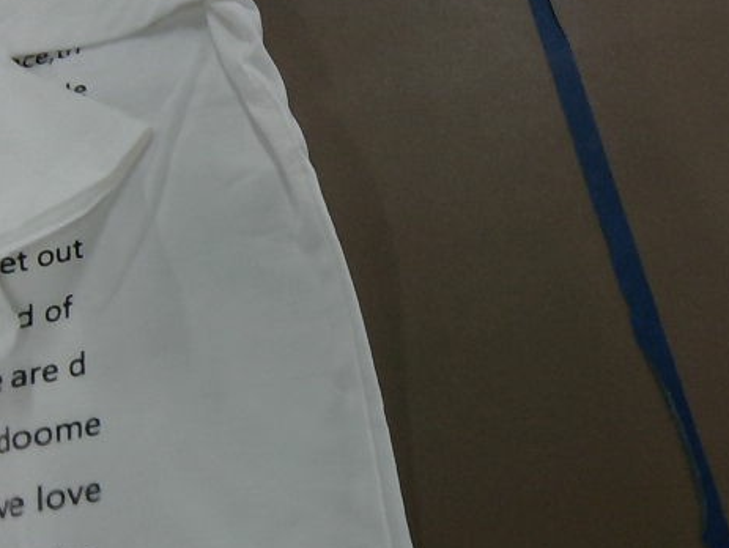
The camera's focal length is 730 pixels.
(1) Now determine: the spot at (429, 536) or the spot at (550, 14), which is farther from the camera?
Solution: spot at (550, 14)
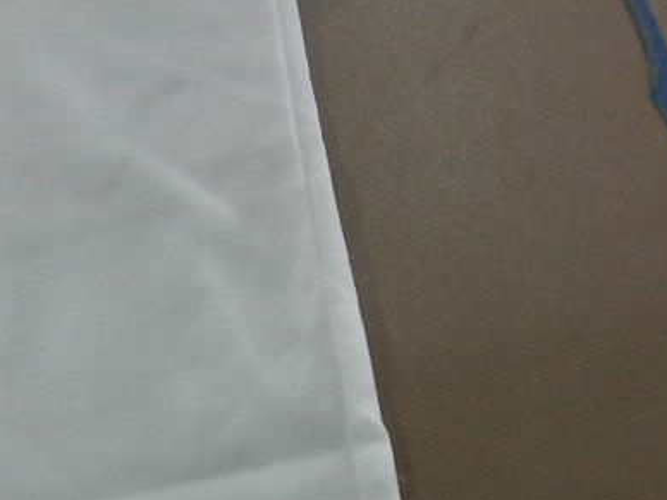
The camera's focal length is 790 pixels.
(2) Now determine: the spot at (513, 7) or the spot at (86, 457), which is farther from the camera?
Solution: spot at (513, 7)
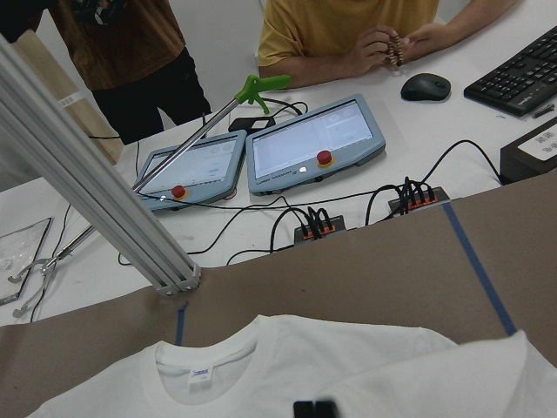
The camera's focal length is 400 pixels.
(3) Now determine: the spot at (77, 40) or the spot at (493, 131), which is farther from the camera?
Solution: spot at (77, 40)
